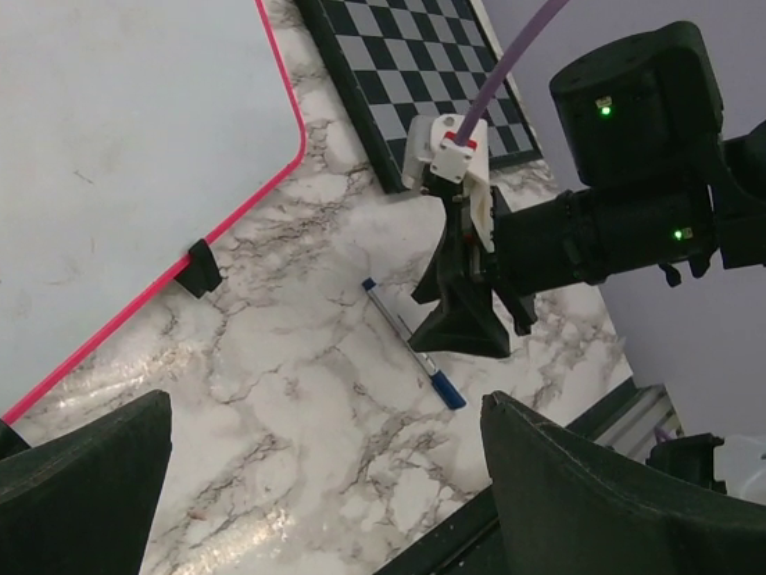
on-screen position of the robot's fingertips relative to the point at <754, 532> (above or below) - Above.
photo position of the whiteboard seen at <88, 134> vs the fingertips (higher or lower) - Higher.
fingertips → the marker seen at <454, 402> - 34 cm.
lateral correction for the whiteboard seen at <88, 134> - Left.
